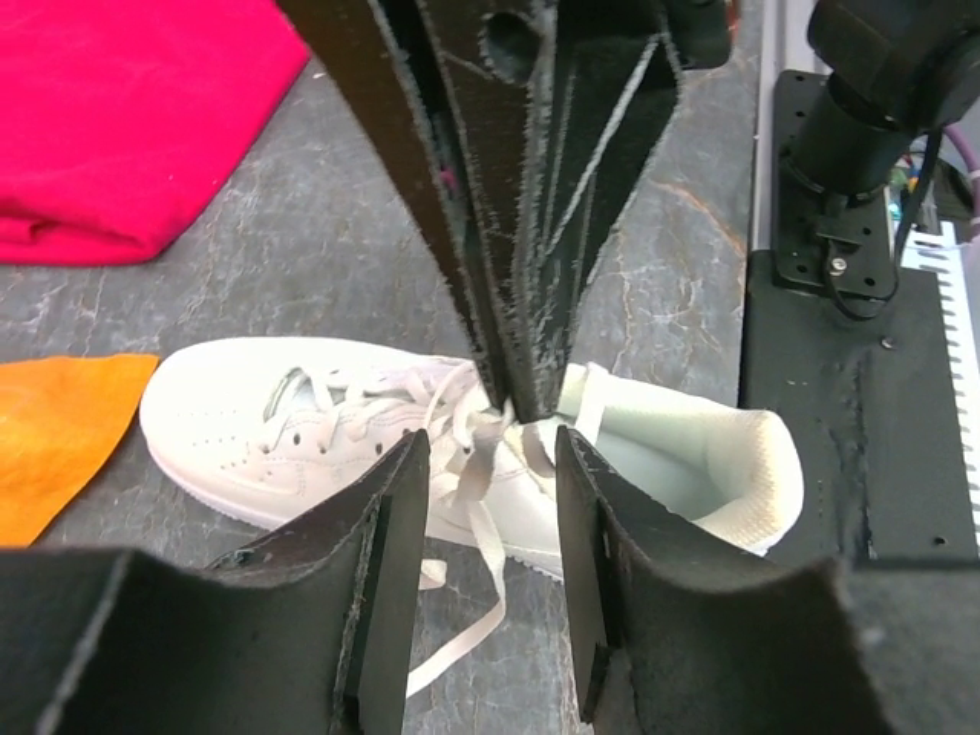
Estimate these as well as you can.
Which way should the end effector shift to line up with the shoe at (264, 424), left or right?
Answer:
Left
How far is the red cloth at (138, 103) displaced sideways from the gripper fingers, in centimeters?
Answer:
24.4 centimeters left
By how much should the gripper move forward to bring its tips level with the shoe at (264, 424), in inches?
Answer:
2.2 inches
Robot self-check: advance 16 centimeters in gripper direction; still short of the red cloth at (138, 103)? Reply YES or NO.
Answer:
YES
